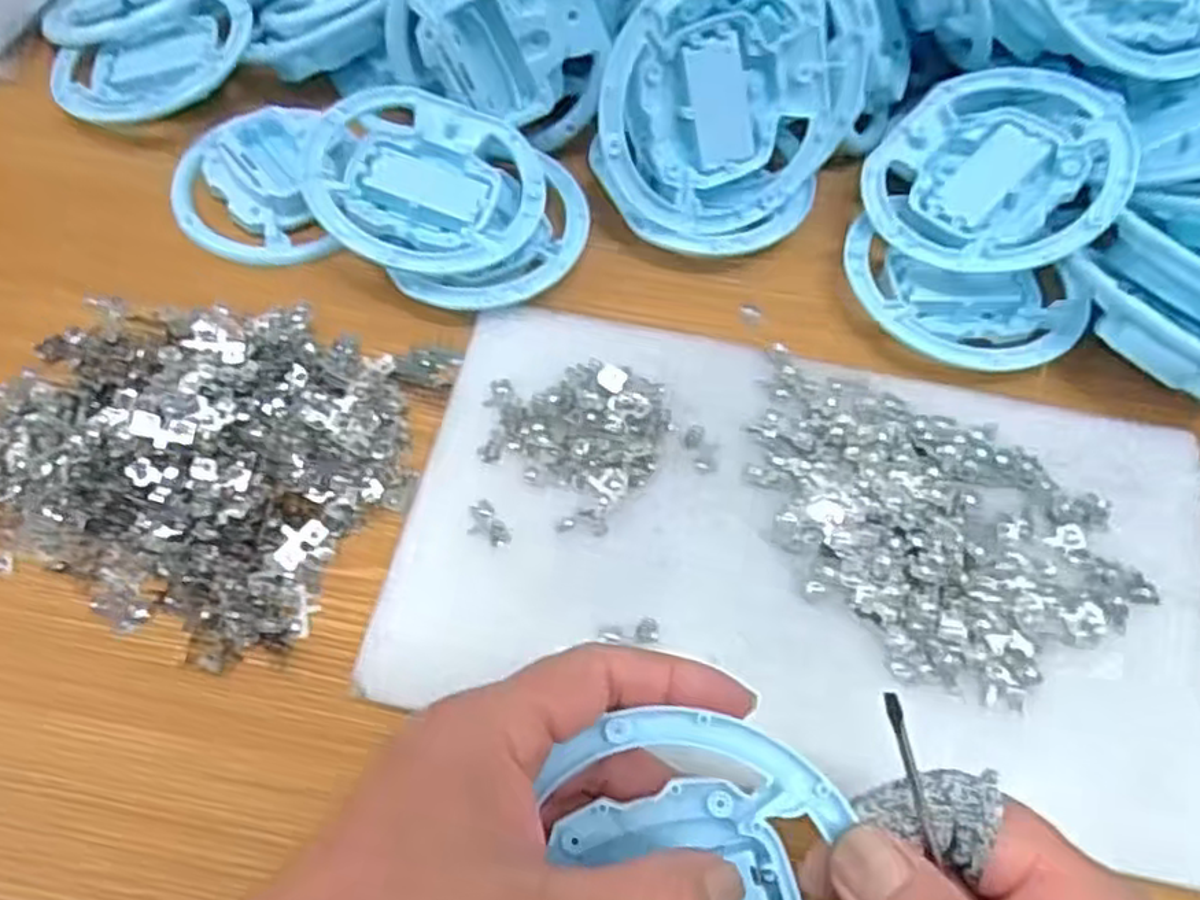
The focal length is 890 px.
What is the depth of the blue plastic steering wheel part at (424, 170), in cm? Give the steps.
Endpoints: (301, 183), (546, 184)
Physical size ~ 11.0 cm
Size in pixels = sqrt((546 - 301)**2 + (184 - 183)**2) = 245 px
Distance from the camera = focal length * physical size / size in pixels = 890 * 11.0 / 245 = 40.0 cm
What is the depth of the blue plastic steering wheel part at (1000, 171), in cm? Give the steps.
Endpoints: (862, 169), (1139, 169)
Physical size ~ 12.3 cm
Size in pixels = 1139 - 862 = 277 px
Distance from the camera = focal length * physical size / size in pixels = 890 * 12.3 / 277 = 39.5 cm
